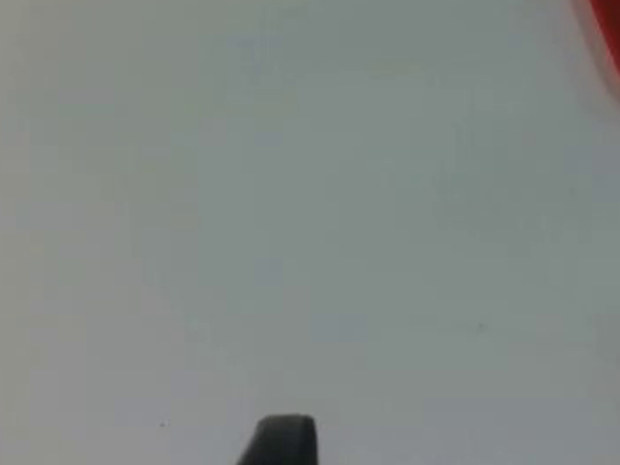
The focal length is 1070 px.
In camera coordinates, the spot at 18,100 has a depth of 561mm.
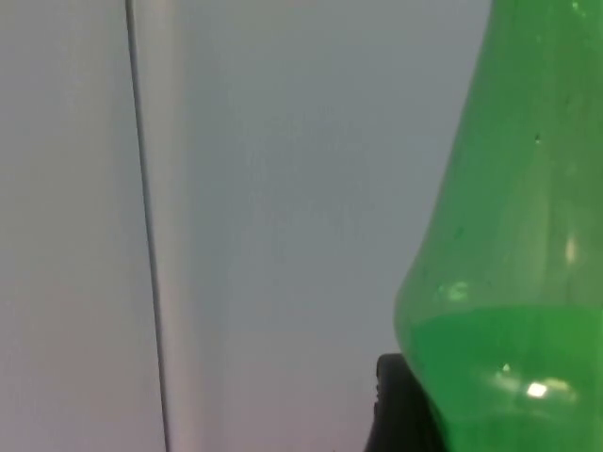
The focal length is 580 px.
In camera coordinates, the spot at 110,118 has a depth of 230mm.
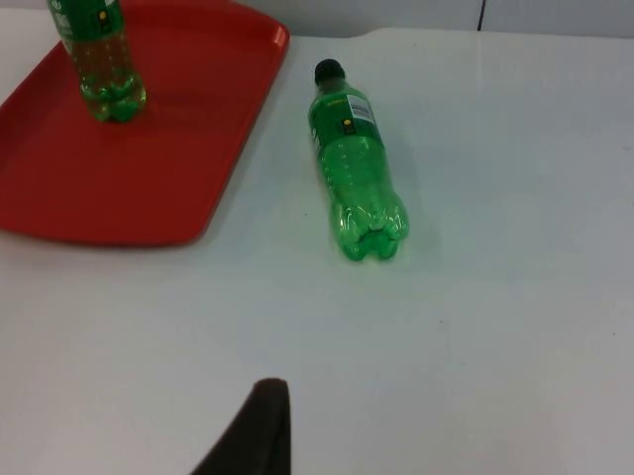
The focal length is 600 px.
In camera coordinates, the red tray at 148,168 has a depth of 569mm.
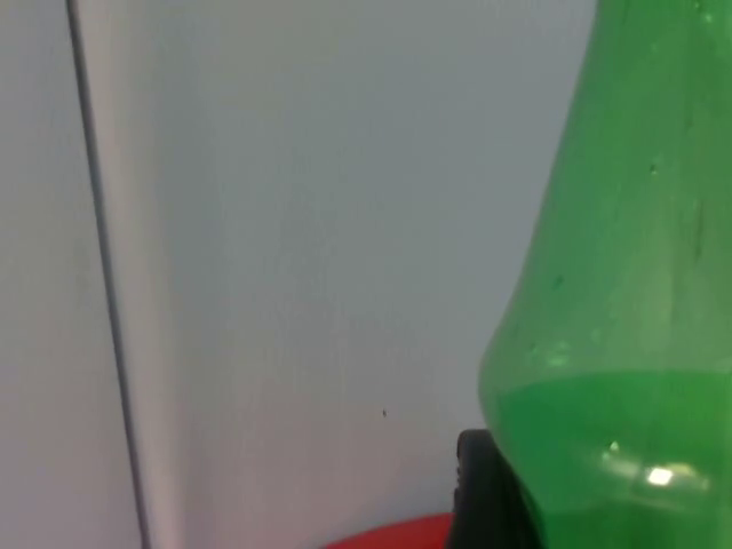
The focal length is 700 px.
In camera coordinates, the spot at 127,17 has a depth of 184mm.
